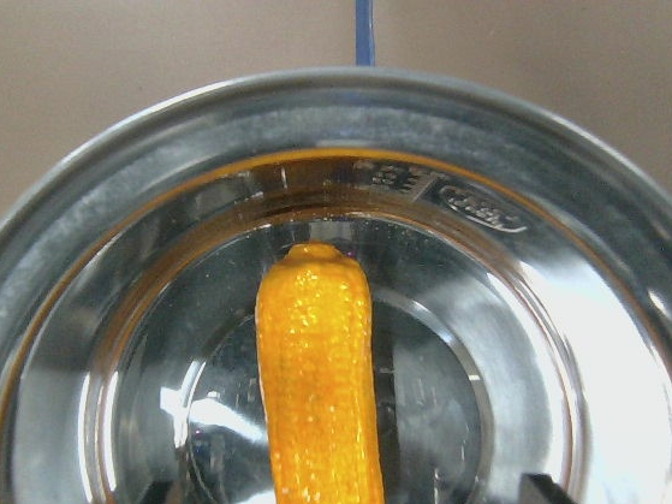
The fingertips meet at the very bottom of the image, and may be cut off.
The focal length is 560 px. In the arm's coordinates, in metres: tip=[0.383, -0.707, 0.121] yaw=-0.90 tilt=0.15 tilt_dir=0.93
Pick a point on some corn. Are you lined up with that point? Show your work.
Corn: at (314, 301)
Where the gripper would land: (342, 452)
Gap right in the image ~ -0.010 m
Gap up in the image ~ 0.056 m
Image right, in the arm's axes = (cos(yaw), sin(yaw)) = (cos(-0.90), sin(-0.90)) = (0.622, -0.783)
Image up, in the arm's axes = (-sin(yaw), cos(yaw)) = (0.783, 0.622)
Move = gap right * image right + gap up * image up = -0.010 * (0.622, -0.783) + 0.056 * (0.783, 0.622) = (0.038, 0.043) m
New position = tip + move = (0.383, -0.707) + (0.038, 0.043) = (0.421, -0.664) m
Length of the move = sqrt(0.038**2 + 0.043**2) = 0.057 m
Lined up (within 0.02 m)? 0.057 >= 0.02, so no
